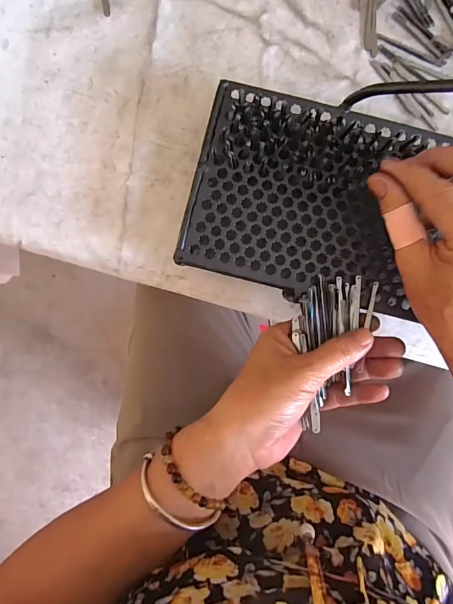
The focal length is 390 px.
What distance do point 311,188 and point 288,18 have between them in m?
0.18

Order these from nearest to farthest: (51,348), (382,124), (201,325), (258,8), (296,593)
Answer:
(296,593) → (382,124) → (258,8) → (201,325) → (51,348)

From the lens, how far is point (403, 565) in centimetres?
34.2

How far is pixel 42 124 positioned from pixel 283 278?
0.875 ft

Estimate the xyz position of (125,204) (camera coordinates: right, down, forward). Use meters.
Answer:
(-0.092, -0.090, 0.350)

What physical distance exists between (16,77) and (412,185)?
35.8cm

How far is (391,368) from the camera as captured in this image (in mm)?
278

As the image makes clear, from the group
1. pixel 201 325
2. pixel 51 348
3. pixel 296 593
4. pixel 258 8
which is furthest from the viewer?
pixel 51 348

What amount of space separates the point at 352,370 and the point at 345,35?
30.2 centimetres

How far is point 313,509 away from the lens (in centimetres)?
33.5

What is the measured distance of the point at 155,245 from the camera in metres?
0.35

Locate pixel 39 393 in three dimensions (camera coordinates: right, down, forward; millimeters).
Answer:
(-454, 220, 987)

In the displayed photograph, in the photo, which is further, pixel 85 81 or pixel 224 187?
pixel 85 81

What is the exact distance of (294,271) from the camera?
29.0 cm

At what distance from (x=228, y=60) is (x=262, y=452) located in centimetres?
33.3

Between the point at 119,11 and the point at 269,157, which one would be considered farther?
the point at 119,11

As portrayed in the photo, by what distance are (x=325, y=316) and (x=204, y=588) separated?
18.2 cm

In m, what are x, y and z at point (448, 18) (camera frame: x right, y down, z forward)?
(0.205, -0.261, 0.333)

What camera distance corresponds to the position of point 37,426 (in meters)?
1.00

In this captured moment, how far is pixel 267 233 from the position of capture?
28.9 cm

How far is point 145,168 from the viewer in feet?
1.14

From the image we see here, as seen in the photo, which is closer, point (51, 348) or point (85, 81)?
point (85, 81)

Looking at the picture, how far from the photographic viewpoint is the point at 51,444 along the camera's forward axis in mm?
1002
